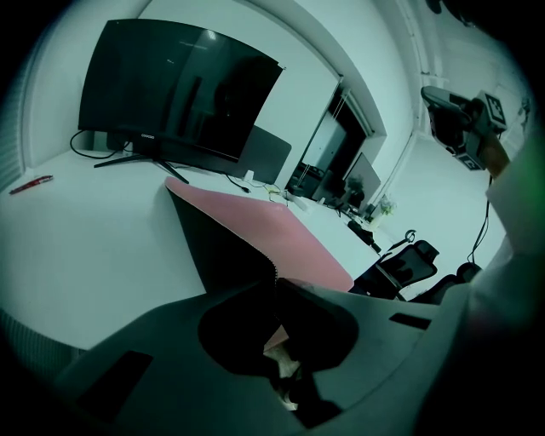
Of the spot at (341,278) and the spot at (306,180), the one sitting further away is the spot at (306,180).
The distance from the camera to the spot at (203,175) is 0.464 meters.
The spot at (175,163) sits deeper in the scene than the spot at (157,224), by 0.234 meters.
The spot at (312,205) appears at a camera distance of 0.837 meters.
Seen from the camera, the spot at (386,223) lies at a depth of 2.036 meters.
